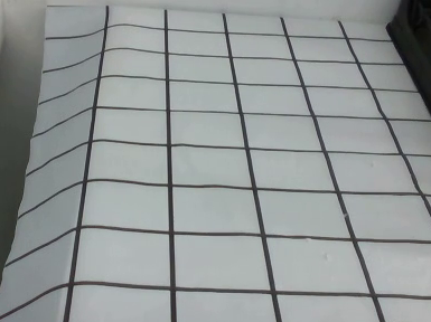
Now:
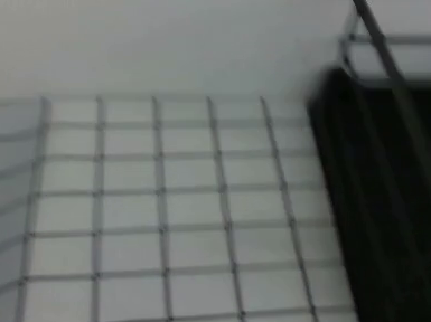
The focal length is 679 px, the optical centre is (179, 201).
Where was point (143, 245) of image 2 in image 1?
[223, 123]
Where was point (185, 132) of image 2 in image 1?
[259, 41]
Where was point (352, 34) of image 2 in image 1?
out of view
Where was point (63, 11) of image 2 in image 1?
out of view
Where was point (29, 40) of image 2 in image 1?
out of view
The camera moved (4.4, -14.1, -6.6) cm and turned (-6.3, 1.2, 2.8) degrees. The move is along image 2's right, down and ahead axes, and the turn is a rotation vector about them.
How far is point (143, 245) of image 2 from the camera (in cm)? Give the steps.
Match in image 1: (223, 123)
Lens distortion: small
With the camera's turn undone = (223, 123) rotated by (6.3, -1.2, -2.8) degrees = (204, 44)
Parallax in y = 44 - 245 = -201 px
Pixels from centre = 44 - 201 = -157 px
Depth = (focal length * move down - pixels from centre * move ahead) / parallax = (679 * (-14.1) - (-157) * (-6.6)) / (-201) = (-9573.9 - 1036.2) / (-201) = -10610.1 / (-201) = 52.8 cm
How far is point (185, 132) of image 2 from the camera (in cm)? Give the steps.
Match in image 1: (259, 41)
Lens distortion: small
With the camera's turn undone = (259, 41) rotated by (6.3, -1.2, -2.8) degrees = (237, -43)
Parallax in y = -43 - 132 = -175 px
Pixels from centre = -43 - 201 = -244 px
Depth = (focal length * move down - pixels from centre * move ahead) / parallax = (679 * (-14.1) - (-244) * (-6.6)) / (-175) = (-9573.9 - 1610.4) / (-175) = -11184.3 / (-175) = 63.9 cm
